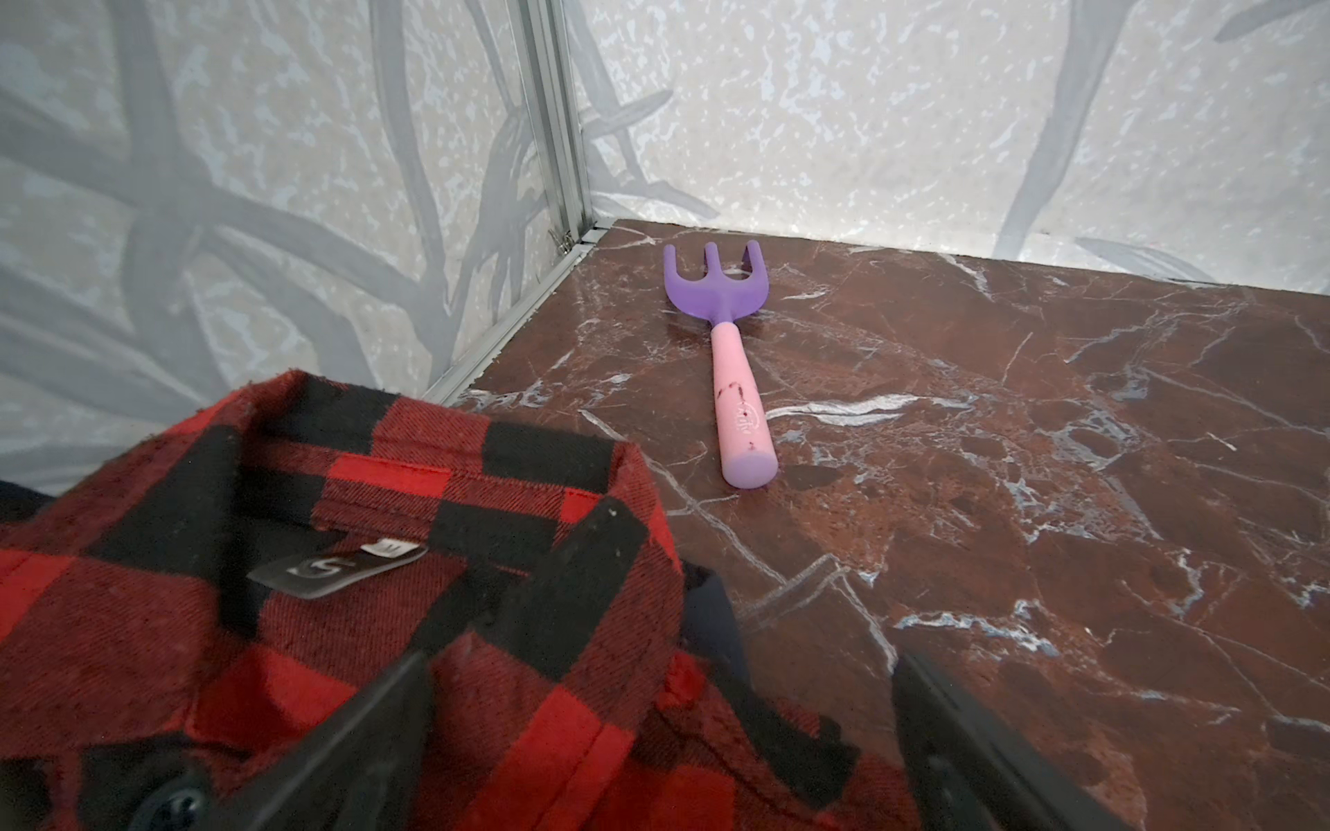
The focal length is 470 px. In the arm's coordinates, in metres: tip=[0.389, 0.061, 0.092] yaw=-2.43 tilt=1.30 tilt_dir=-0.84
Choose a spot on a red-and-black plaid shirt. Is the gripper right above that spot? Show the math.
Red-and-black plaid shirt: pixel (163, 665)
Where the gripper would land: (661, 703)
Offset right in the image ≈ -0.102 m
Offset up in the image ≈ 0.003 m
Image right, in the arm's axes = (cos(yaw), sin(yaw)) = (cos(-2.43), sin(-2.43)) = (-0.757, -0.653)
Image up, in the arm's axes = (-sin(yaw), cos(yaw)) = (0.653, -0.757)
Move = offset right · image right + offset up · image up = -0.102 · (-0.757, -0.653) + 0.003 · (0.653, -0.757) = (0.079, 0.064) m
New position = tip + move = (0.389, 0.061) + (0.079, 0.064) = (0.468, 0.125) m
Length of the move = √(0.079² + 0.064²) = 0.102 m
Lined up (within 0.02 m)? 0.102 ≥ 0.02, so no
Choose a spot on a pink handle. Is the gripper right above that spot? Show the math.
Pink handle: pixel (741, 420)
Where the gripper would land: (661, 703)
Offset right in the image ≈ 0.037 m
Offset up in the image ≈ 0.127 m
Image right, in the arm's axes = (cos(yaw), sin(yaw)) = (cos(-2.43), sin(-2.43)) = (-0.757, -0.653)
Image up, in the arm's axes = (-sin(yaw), cos(yaw)) = (0.653, -0.757)
Move = offset right · image right + offset up · image up = 0.037 · (-0.757, -0.653) + 0.127 · (0.653, -0.757) = (0.055, -0.120) m
New position = tip + move = (0.389, 0.061) + (0.055, -0.120) = (0.444, -0.059) m
Length of the move = √(0.055² + (-0.120)²) = 0.132 m
Lined up (within 0.02 m)? 0.132 ≥ 0.02, so no
